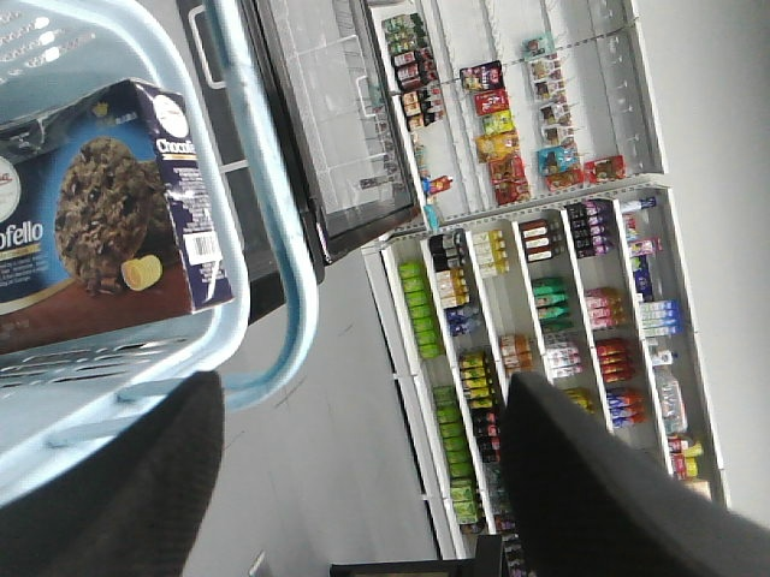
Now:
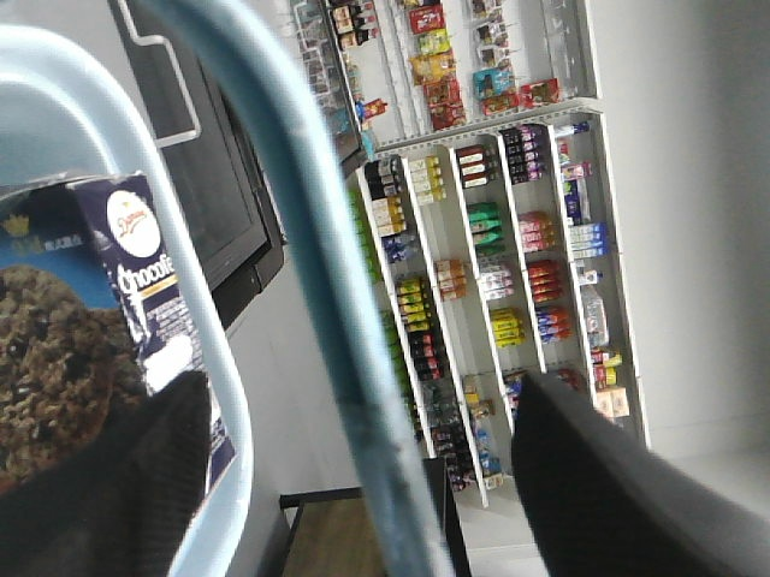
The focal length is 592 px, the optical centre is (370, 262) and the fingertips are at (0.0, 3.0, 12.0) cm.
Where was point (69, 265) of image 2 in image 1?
[129, 134]
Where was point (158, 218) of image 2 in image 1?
[188, 121]
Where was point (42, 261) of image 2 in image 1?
[113, 132]
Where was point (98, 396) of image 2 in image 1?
[140, 224]
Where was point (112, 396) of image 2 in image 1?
[149, 222]
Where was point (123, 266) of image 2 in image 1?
[161, 137]
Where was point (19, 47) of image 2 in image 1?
[113, 4]
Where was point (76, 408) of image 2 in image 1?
[126, 232]
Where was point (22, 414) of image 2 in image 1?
[93, 238]
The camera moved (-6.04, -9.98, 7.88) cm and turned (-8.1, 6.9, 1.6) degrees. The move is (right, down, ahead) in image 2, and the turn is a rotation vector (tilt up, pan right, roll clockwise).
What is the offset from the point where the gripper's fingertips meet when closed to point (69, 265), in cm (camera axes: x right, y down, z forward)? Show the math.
Same point in image 1: (129, 134)
Lens distortion: small
With the camera's turn undone = (129, 134) rotated by (8.1, -6.9, -1.6) degrees = (23, 41)
Shift in y = 41 - 265 = -224 px
Pixels from centre = 41 - 262 = -221 px
Depth = (focal length * move down - pixels from centre * move ahead) / shift = (592 * (-9.98) - (-221) * 7.88) / (-224) = (-5908.16 - (-1741.48)) / (-224) = -4166.68 / (-224) = 18.6 cm
Right of the camera ~ -9.3 cm
Down from the camera ~ 0.1 cm
Offset = (right, down, depth) - fingertips = (-9.3, 0.1, 18.6) - (0.0, 3.0, 12.0) = (-9.3, -2.9, 6.6) cm
Would closing now pinch that exact spot? no
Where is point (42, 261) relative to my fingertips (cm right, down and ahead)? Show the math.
Same point in image 1: (113, 132)
Lens distortion: small
With the camera's turn undone = (113, 132) rotated by (8.1, -6.9, -1.6) degrees = (4, 38)
Shift in y = 38 - 261 = -223 px
Pixels from centre = 38 - 262 = -224 px
Depth = (focal length * move down - pixels from centre * move ahead) / shift = (592 * (-9.98) - (-224) * 7.88) / (-223) = (-5908.16 - (-1765.12)) / (-223) = -4143.04 / (-223) = 18.6 cm
Right of the camera = (x - centre x) * depth / focal length = (42 - 370) * 18.6 / 592 = -10.3 cm
Down from the camera = (y - centre y) * depth / focal length = (261 - 262) * 18.6 / 592 = 0.0 cm
Offset = (right, down, depth) - fingertips = (-10.3, 0.0, 18.6) - (0.0, 3.0, 12.0) = (-10.3, -3.0, 6.6) cm
Would closing now pinch that exact spot? no
